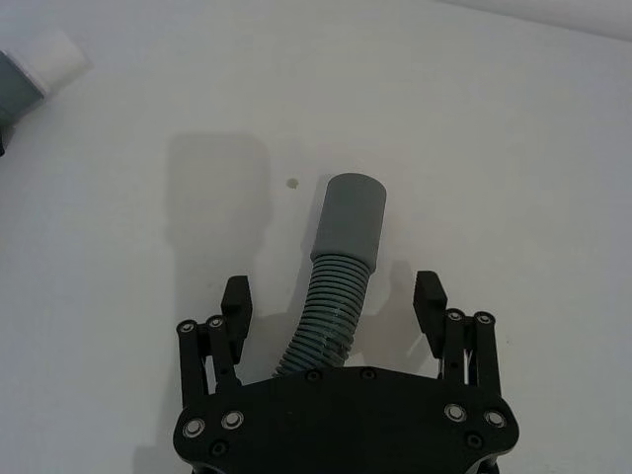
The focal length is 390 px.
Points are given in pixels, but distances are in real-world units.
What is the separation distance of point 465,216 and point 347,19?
0.464 feet

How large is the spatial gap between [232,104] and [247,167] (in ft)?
0.127

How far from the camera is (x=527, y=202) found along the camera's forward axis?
20.8cm

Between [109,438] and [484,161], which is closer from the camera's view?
[109,438]

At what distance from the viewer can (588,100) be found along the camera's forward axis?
0.237 meters

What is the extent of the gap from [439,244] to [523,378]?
0.240 ft

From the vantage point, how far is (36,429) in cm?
15.5

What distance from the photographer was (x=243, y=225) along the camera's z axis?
195mm

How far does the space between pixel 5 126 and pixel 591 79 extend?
1.120ft

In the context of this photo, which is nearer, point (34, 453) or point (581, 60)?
point (34, 453)

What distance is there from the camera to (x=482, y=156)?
214 mm

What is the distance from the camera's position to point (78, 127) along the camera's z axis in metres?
0.205

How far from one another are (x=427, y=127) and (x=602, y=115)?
0.378 feet

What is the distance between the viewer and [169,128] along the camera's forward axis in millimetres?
208

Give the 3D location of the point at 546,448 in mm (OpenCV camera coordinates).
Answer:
(101, 94, 170)

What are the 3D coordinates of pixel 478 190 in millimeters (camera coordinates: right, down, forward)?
(86, -25, 208)

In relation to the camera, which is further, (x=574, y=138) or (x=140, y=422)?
(x=574, y=138)

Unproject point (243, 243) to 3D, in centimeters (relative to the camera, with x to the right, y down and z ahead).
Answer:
(-3.7, 0.3, 19.2)

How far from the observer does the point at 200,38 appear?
0.225 meters

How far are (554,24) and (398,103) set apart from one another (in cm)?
14.5

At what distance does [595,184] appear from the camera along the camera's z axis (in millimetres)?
218
